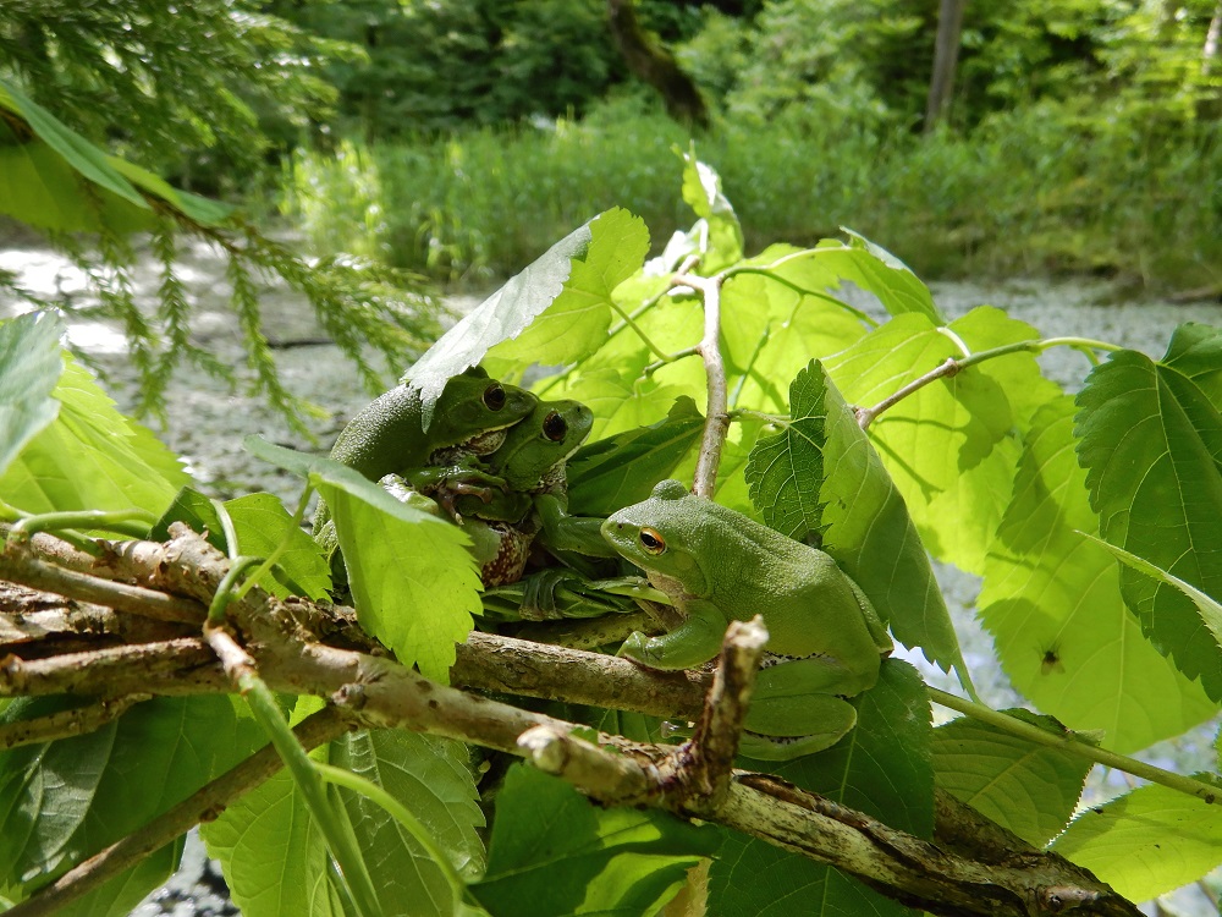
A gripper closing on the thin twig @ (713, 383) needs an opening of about 0.4 centimetres.
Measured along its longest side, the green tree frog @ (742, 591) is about 5.5 centimetres.
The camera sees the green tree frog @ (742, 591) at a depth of 21.7 centimetres.
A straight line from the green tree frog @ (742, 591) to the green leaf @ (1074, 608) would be 11.1 centimetres long.
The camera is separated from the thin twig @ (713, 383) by 26.1 centimetres.
